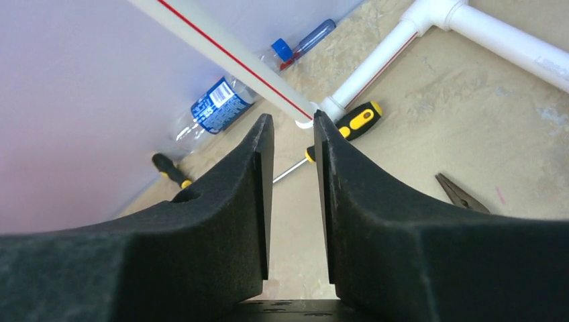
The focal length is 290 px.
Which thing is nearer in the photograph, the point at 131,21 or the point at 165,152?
the point at 131,21

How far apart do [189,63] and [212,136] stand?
0.427ft

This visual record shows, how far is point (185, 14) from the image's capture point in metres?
0.20

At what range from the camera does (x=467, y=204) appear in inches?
11.16

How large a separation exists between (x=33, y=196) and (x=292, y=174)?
385 millimetres

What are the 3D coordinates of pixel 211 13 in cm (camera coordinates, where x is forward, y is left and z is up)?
(34.1, 9.3, 17.9)

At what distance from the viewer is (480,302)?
3.5 centimetres

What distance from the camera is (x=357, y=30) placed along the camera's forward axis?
1.401 ft

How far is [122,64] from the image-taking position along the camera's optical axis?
1.124 ft

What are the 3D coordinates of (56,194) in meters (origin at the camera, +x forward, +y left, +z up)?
(0.438, 0.356, -0.044)

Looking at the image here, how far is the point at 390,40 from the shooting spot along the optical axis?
35.6cm

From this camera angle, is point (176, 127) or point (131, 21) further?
point (176, 127)

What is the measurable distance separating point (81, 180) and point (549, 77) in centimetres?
59.3

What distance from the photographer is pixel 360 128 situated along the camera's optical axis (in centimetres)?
34.6

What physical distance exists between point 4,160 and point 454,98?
56.0cm

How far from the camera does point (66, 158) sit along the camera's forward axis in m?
0.40

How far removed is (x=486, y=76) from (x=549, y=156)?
10.6 cm

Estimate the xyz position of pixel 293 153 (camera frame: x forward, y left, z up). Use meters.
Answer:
(0.426, -0.005, 0.017)

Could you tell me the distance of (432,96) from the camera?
34.4 centimetres

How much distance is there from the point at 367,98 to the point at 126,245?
38.6 centimetres

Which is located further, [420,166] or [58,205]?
[58,205]
